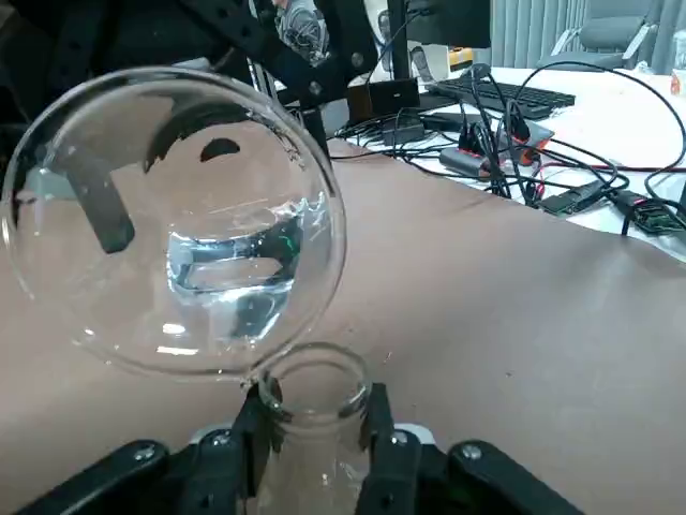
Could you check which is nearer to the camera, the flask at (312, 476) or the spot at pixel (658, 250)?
The flask at (312, 476).

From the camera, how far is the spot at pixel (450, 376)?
32.5 cm.

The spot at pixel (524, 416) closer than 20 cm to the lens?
No.

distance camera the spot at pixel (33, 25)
20.6 cm.

